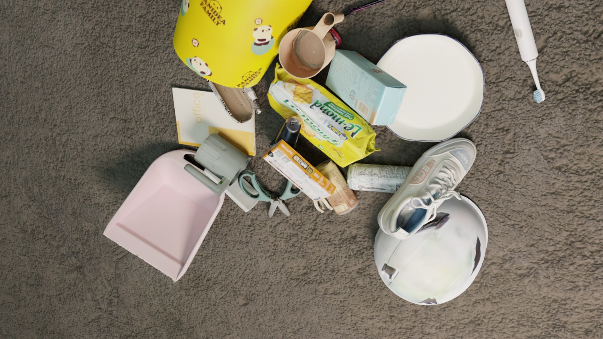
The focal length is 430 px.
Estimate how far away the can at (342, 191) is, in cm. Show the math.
Opposite edges: (318, 164), (348, 212)
Actual span: about 12.6 cm
Span in the image = sqrt((348 - 318)^2 + (212 - 164)^2) = 57 px
Depth = focal length * actual span / span in the image = 430 * 12.6 / 57 = 95.1 cm
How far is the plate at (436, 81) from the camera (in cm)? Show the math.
Opposite edges: (432, 33), (432, 142)
Actual span: about 20.4 cm
Span in the image = 142 - 33 = 109 px
Depth = focal length * actual span / span in the image = 430 * 20.4 / 109 = 80.5 cm
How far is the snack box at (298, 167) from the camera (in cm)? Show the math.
Opposite edges: (271, 147), (328, 196)
Actual span: about 15.7 cm
Span in the image = sqrt((328 - 271)^2 + (196 - 147)^2) = 75 px
Depth = focal length * actual span / span in the image = 430 * 15.7 / 75 = 90.0 cm
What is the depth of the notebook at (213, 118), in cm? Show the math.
Opposite edges: (174, 114), (255, 127)
Actual span: about 19.2 cm
Span in the image = sqrt((255 - 174)^2 + (127 - 114)^2) = 82 px
Depth = focal length * actual span / span in the image = 430 * 19.2 / 82 = 100.7 cm
